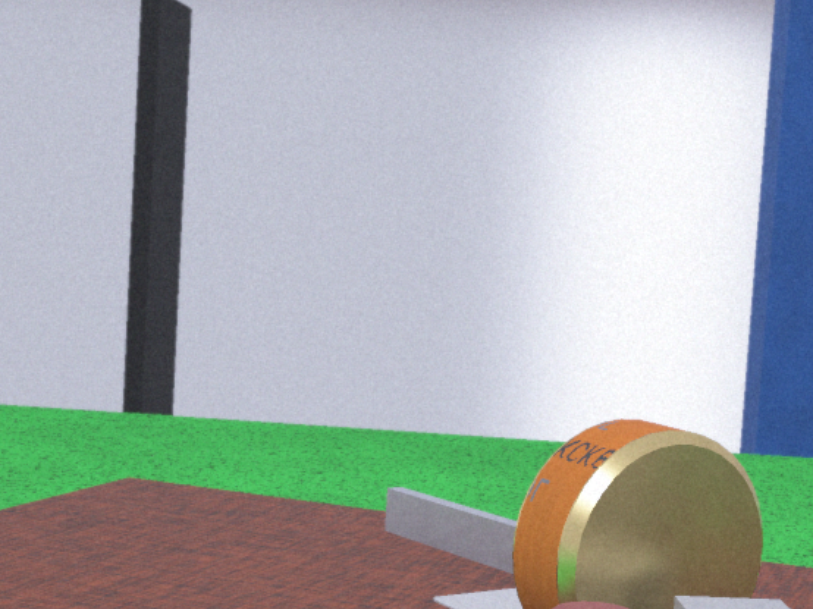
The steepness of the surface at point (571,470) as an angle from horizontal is 48°.
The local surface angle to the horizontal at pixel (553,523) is 73°.
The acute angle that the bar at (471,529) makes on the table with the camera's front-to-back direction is 36°.
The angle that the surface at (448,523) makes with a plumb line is 0°.
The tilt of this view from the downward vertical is 86°.
